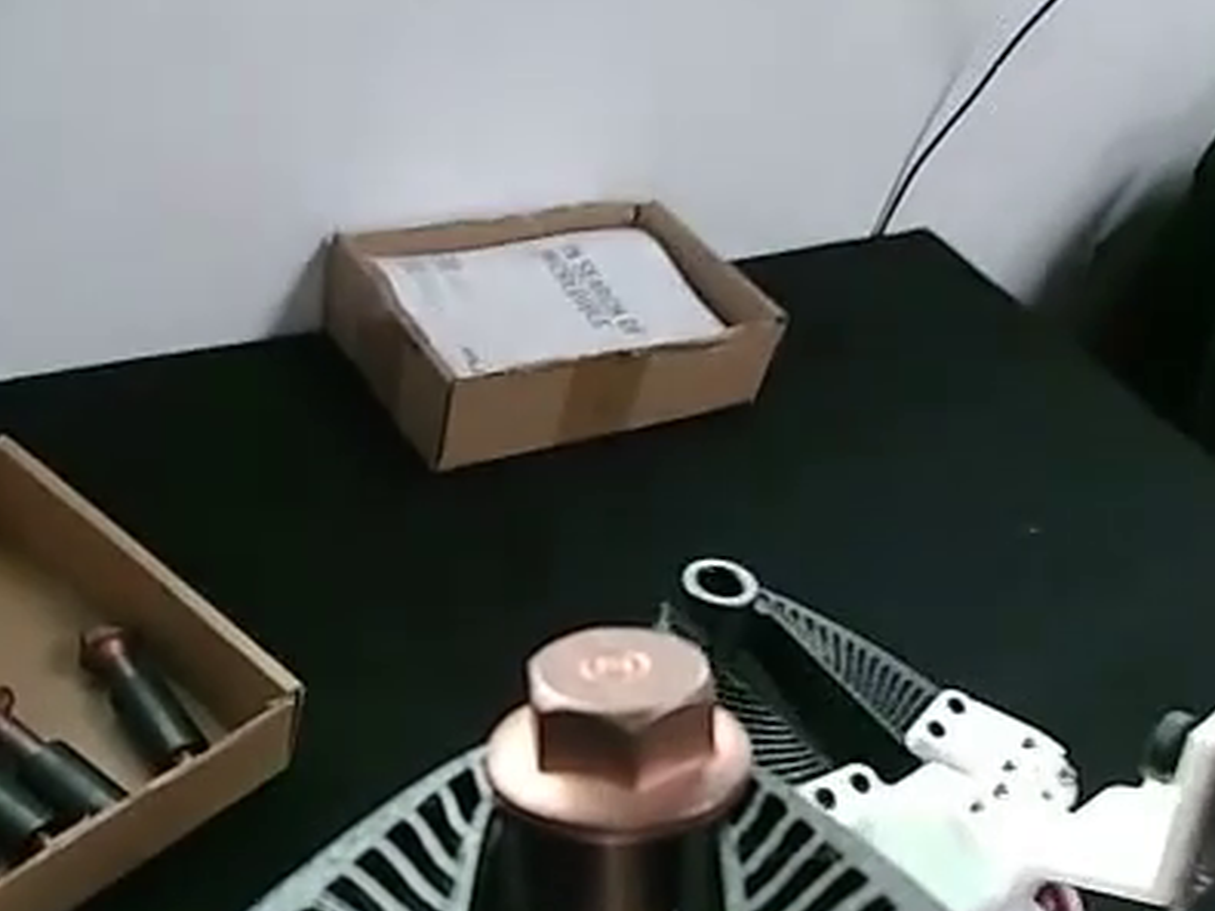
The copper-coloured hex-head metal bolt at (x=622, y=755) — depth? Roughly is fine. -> ~0.11 m
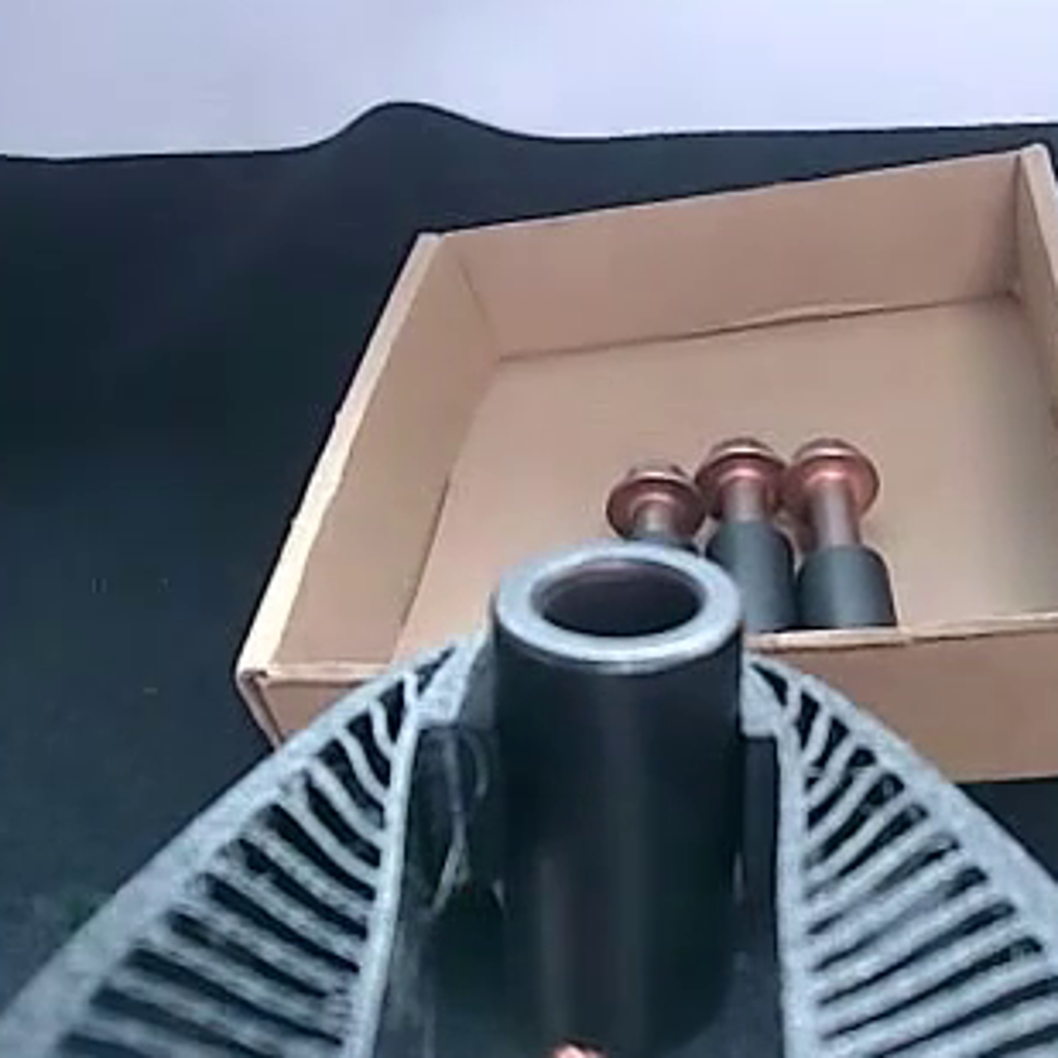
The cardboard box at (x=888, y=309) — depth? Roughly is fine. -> ~0.38 m
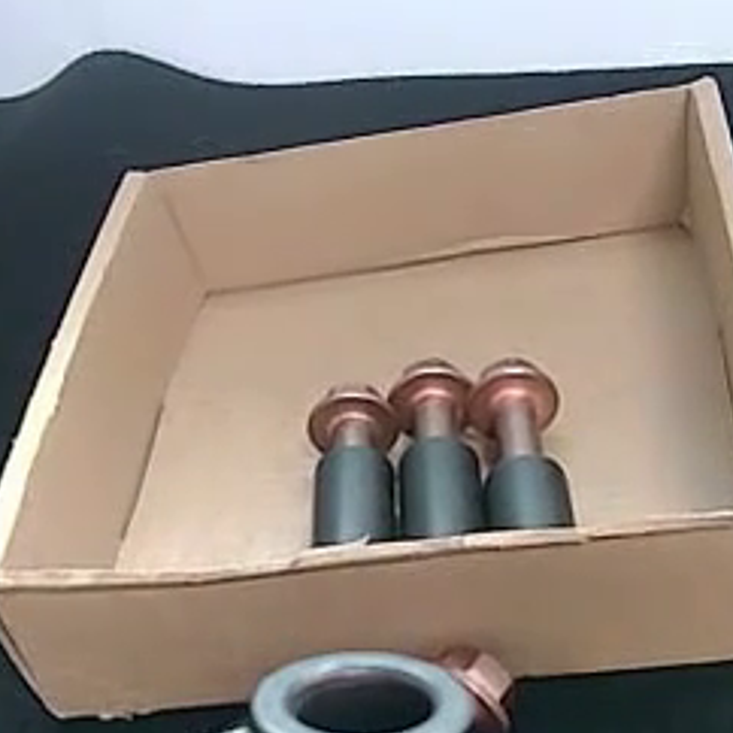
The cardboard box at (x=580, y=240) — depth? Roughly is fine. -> ~0.36 m
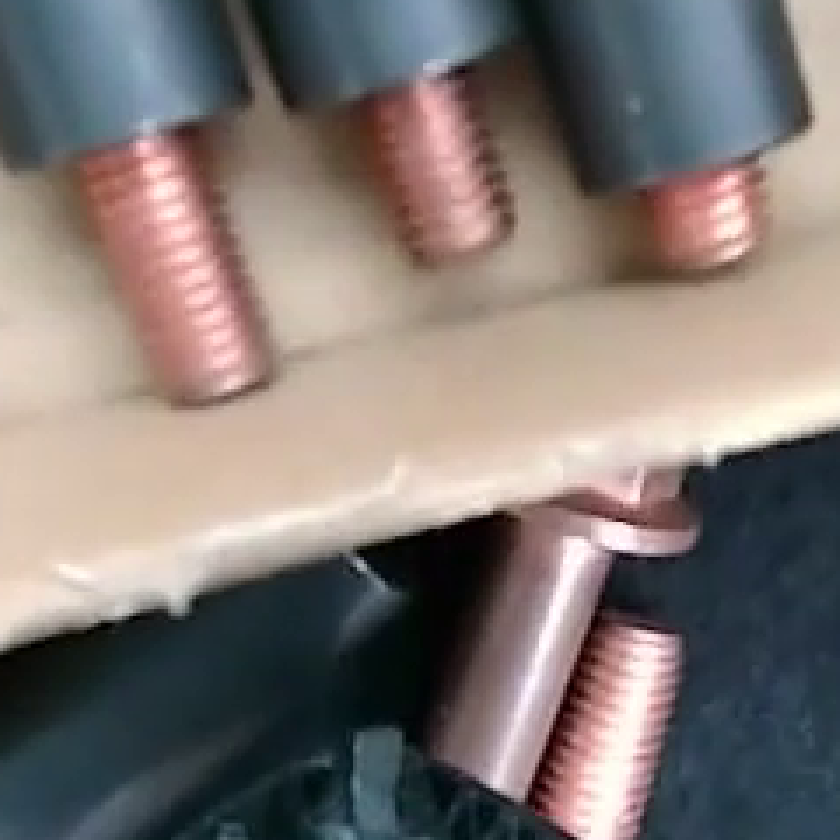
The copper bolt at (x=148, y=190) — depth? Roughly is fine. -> ~0.12 m
